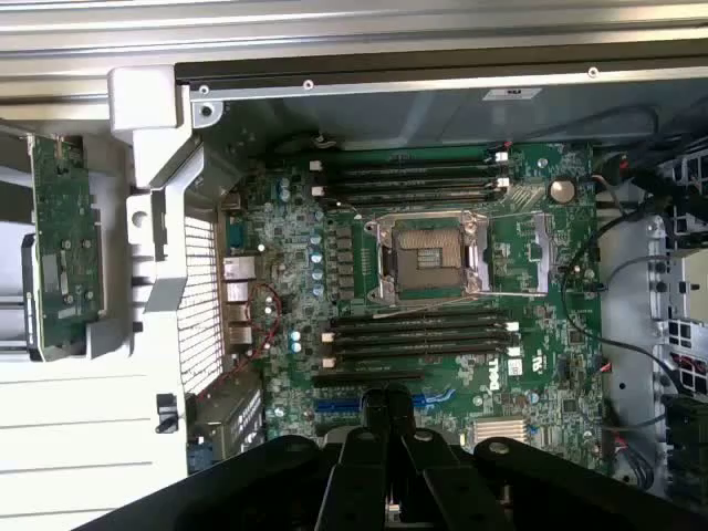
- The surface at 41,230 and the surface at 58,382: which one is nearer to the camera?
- The surface at 41,230.
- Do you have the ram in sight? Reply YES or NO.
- YES.
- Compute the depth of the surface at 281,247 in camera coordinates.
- 14.2 in.
